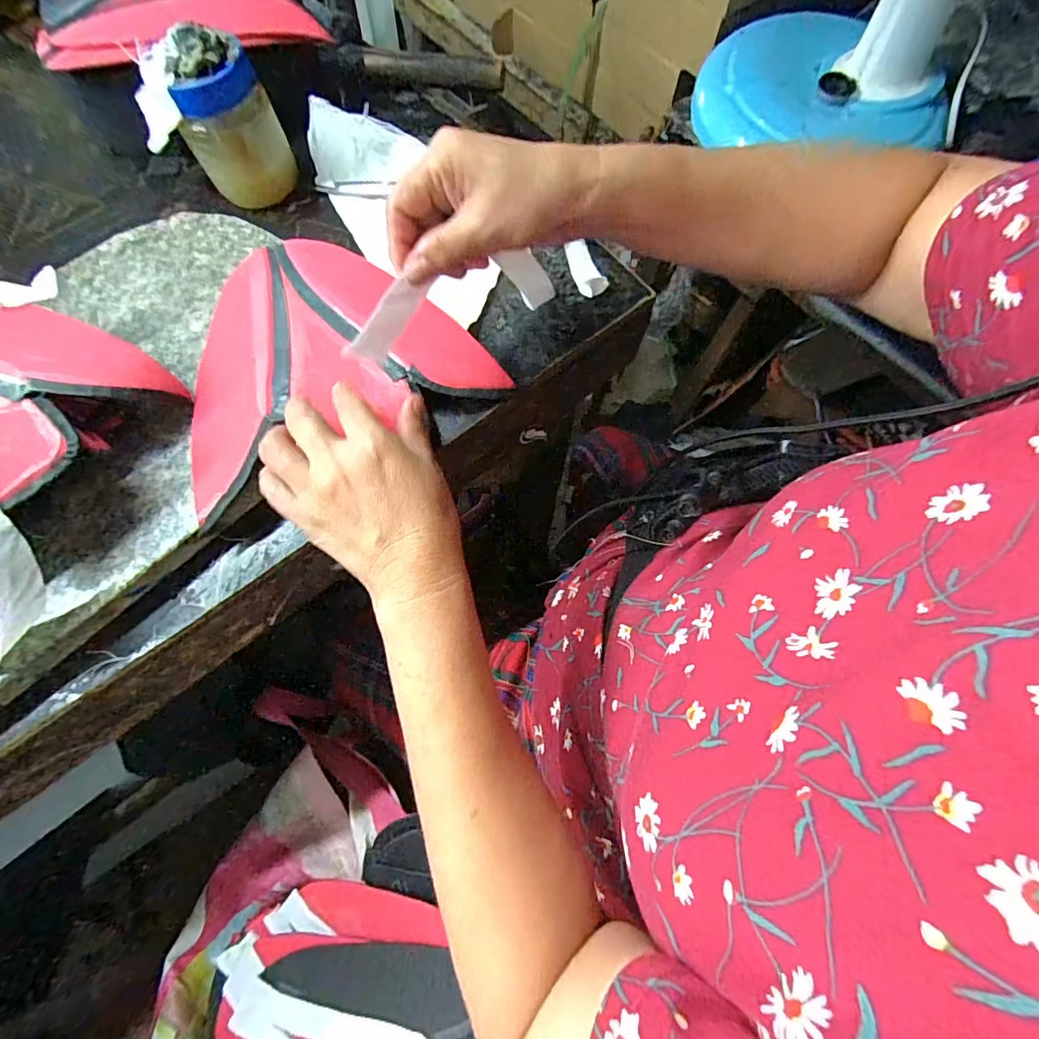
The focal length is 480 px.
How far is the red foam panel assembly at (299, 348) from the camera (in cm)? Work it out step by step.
Edge pixels: (194, 514), (507, 374)
Actual span ≈ 25.4 cm
Span in the image = √((507 − 194)² + (514 − 374)²) = 343 px
Depth = focal length × actual span / span in the image = 480 × 25.4 / 343 = 35.5 cm
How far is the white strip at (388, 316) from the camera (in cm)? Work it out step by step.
Edge pixels: (345, 353), (432, 282)
Actual span ≈ 6.9 cm
Span in the image = √((432 − 345)² + (353 − 282)²) = 112 px
Depth = focal length × actual span / span in the image = 480 × 6.9 / 112 = 29.6 cm
